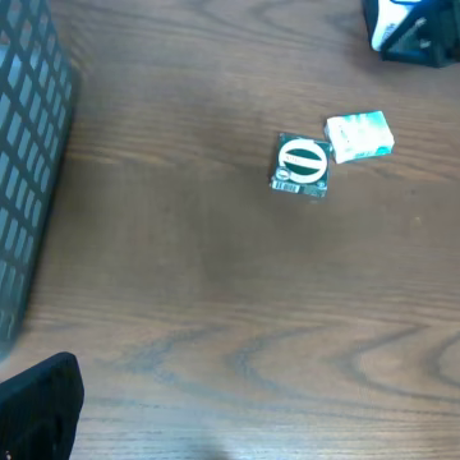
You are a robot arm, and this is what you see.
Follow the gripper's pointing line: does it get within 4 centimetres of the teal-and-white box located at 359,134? No.
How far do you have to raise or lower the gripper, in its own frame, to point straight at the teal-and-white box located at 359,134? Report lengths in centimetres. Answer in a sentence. The up/down offset of the teal-and-white box located at 359,134 from the tool axis, in the tool frame, is 4.2 centimetres down.
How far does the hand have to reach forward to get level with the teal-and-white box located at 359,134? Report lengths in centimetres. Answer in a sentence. The approach depth from the fingertips to the teal-and-white box located at 359,134 is about 42.2 centimetres.
